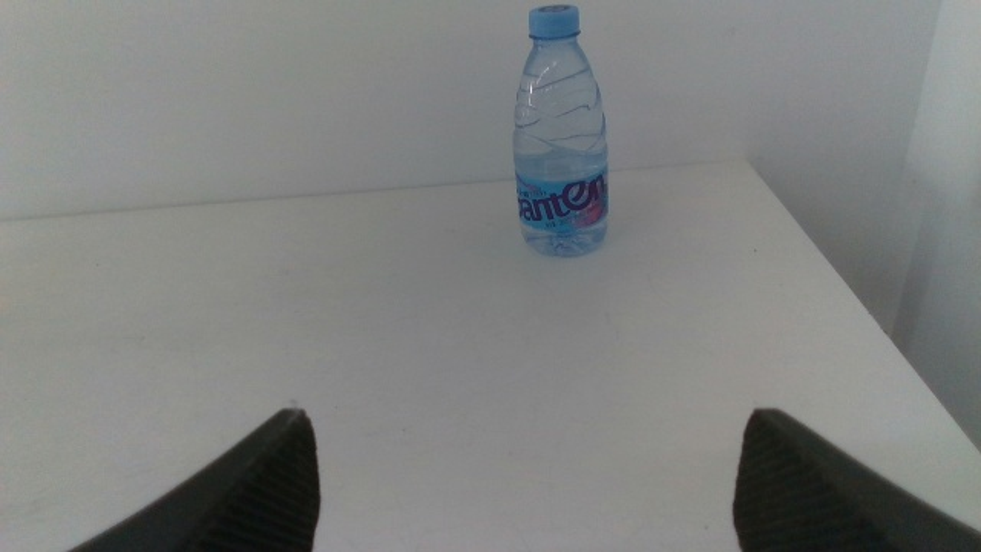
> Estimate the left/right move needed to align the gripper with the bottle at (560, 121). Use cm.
right: 3.7
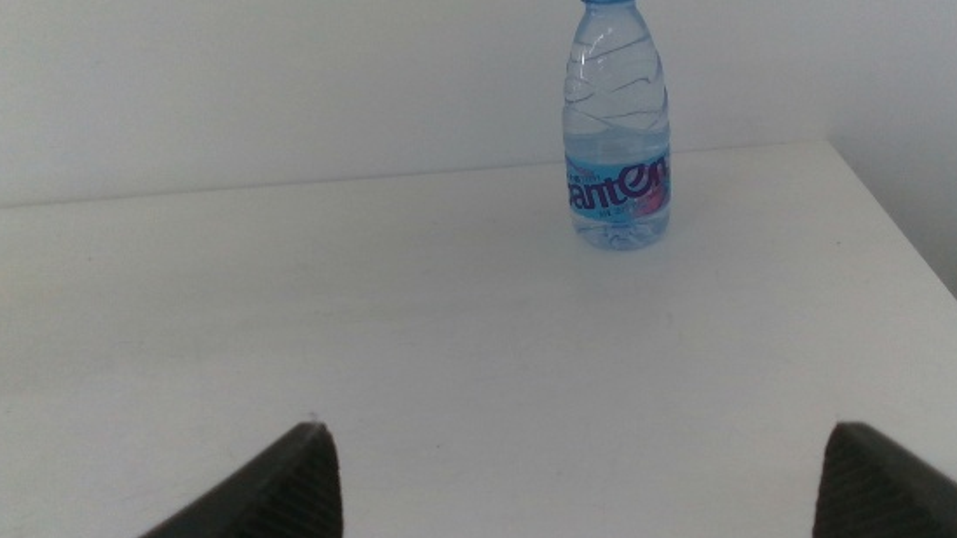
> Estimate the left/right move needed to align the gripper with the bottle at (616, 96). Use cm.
right: 3.7
